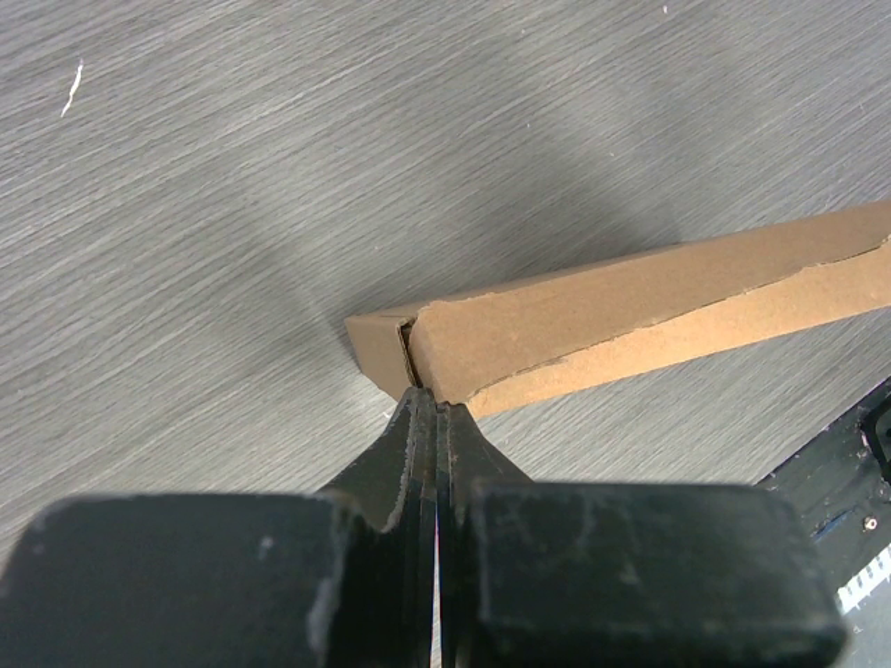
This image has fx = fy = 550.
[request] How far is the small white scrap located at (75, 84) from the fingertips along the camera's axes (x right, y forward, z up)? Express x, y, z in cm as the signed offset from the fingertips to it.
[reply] (-15.7, 8.4, 12.7)
